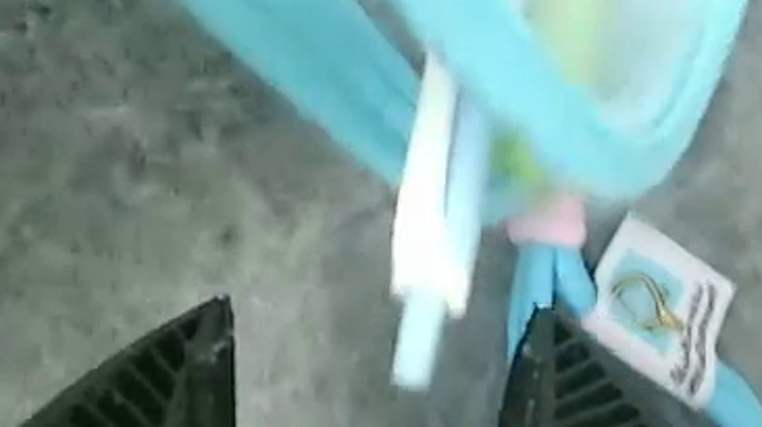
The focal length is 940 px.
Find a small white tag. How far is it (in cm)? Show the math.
Location: (661, 309)
Endpoints: (598, 266), (715, 346)
Size in the image = √((715 - 598)² + (346 - 266)²) = 142 px
Physical size ≈ 3.0 cm
Depth = focal length · physical size / size in the image = 940 · 3.0 / 142 = 19.9 cm
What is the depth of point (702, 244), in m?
0.196
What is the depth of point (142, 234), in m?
0.181
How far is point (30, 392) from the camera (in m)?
0.178
